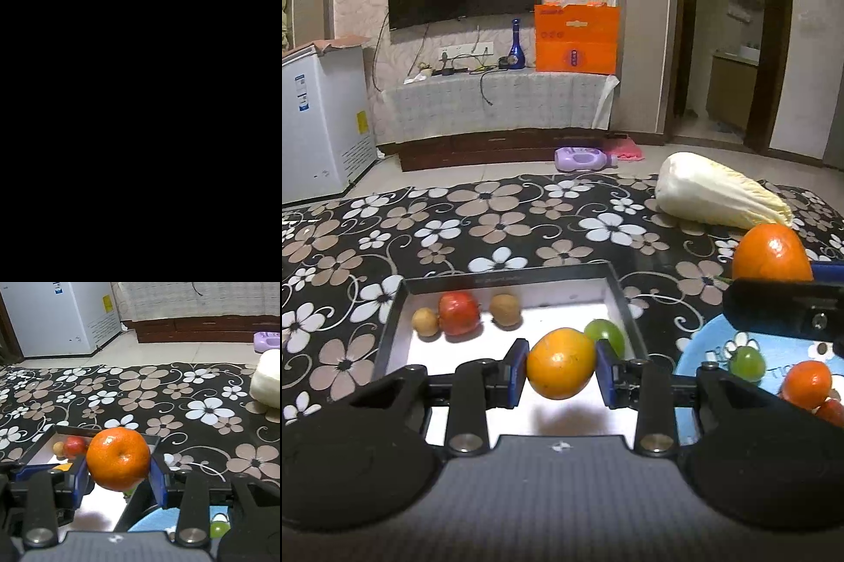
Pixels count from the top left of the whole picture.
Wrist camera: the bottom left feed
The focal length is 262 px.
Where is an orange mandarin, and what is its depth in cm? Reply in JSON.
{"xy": [117, 457], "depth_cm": 12.8}
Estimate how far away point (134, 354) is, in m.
1.843
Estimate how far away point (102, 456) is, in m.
0.129
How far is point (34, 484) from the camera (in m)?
0.085
